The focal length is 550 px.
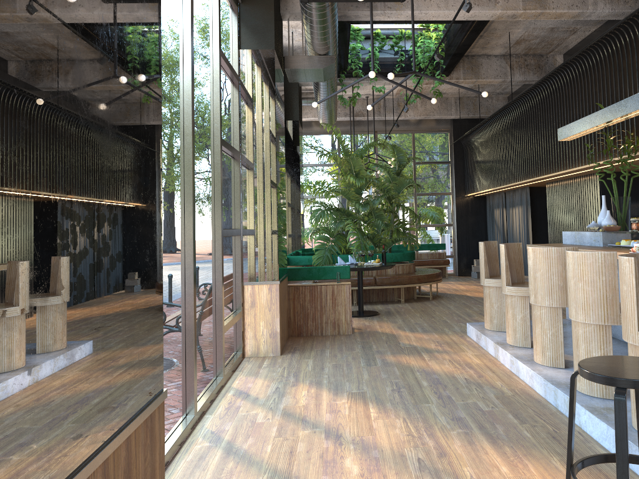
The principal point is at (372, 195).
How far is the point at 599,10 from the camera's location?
277 inches

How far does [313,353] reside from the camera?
5885 millimetres

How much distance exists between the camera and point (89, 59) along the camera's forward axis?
1408 millimetres

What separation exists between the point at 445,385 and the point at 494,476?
1.68m

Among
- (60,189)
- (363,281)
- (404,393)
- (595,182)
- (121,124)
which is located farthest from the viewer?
(363,281)

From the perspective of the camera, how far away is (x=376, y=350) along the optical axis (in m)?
5.94

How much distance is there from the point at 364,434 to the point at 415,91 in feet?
11.4

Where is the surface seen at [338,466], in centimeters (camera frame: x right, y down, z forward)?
(-19, 151, 307)

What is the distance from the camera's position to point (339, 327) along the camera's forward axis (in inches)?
270

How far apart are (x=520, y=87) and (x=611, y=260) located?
9791 millimetres

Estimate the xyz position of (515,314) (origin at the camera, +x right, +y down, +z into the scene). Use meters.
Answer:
(1.36, 1.13, 5.29)

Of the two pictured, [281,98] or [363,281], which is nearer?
[281,98]

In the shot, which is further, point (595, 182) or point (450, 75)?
point (450, 75)

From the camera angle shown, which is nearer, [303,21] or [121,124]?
[121,124]

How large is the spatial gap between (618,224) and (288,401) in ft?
12.9

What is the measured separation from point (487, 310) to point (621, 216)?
177cm

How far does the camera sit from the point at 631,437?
3.00m

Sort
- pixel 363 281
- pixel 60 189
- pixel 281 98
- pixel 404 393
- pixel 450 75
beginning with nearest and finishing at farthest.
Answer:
pixel 60 189, pixel 404 393, pixel 281 98, pixel 363 281, pixel 450 75

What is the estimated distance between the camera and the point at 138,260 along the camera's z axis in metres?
1.72

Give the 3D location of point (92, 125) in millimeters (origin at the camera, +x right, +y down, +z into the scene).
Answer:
(-715, -179, 1413)

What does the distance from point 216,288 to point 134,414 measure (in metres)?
3.21

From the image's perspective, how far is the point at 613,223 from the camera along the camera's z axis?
5.84m

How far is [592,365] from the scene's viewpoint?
2.40 meters
